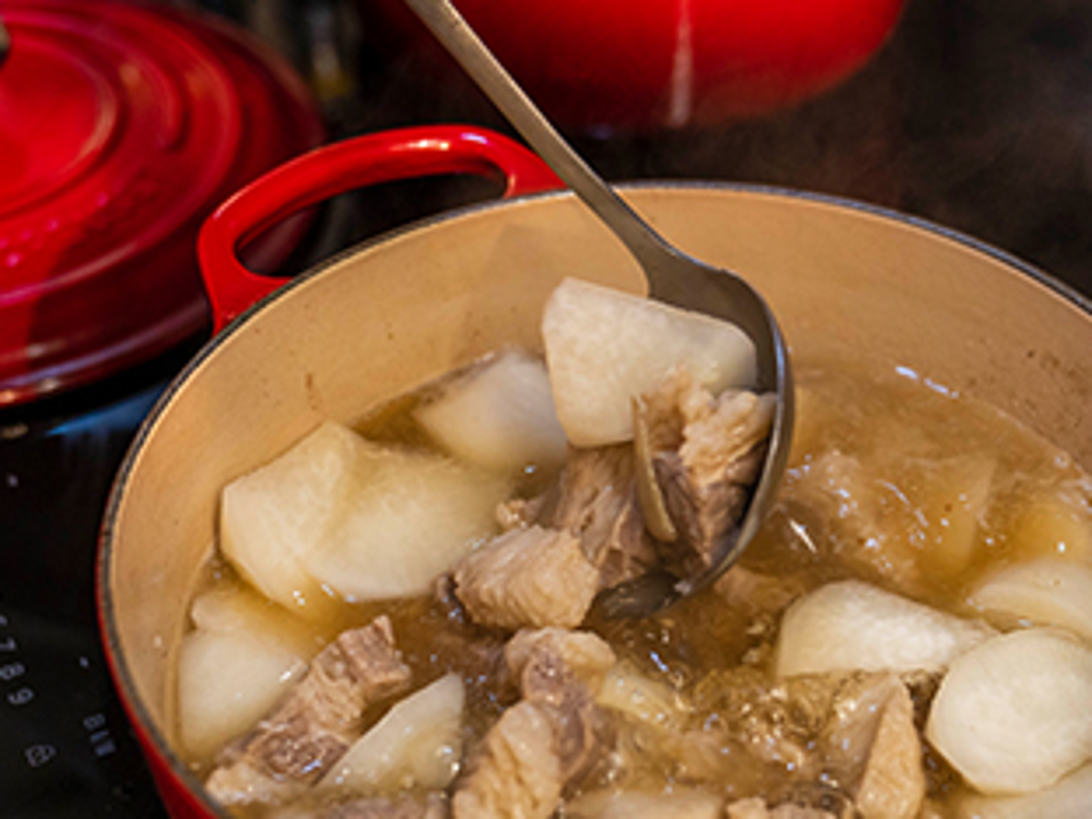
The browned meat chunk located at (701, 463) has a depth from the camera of fifty-one centimetres.
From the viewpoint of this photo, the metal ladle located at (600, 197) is fifty-three centimetres away.
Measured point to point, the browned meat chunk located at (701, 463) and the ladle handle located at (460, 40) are ten centimetres apart.
